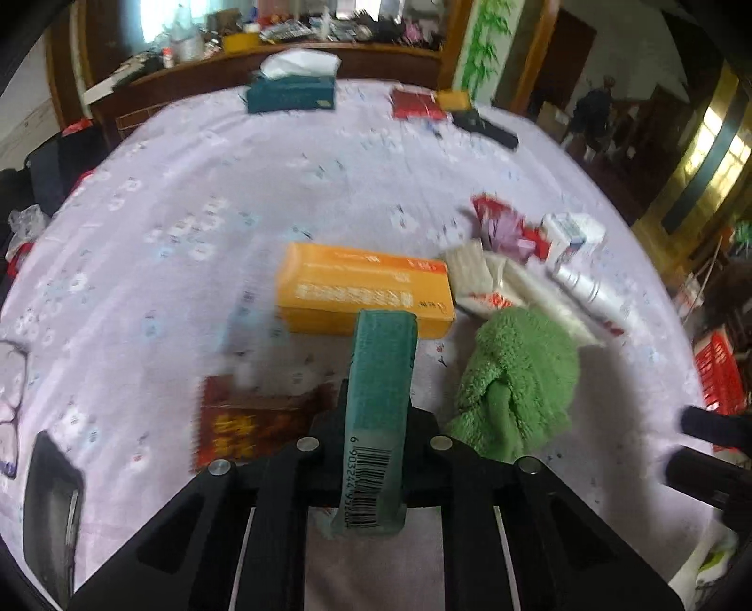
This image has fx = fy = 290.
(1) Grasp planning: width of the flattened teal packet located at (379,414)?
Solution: 1.8 centimeters
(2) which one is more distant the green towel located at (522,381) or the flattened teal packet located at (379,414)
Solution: Probably the green towel.
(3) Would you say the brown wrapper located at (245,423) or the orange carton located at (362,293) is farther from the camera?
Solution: I think the orange carton.
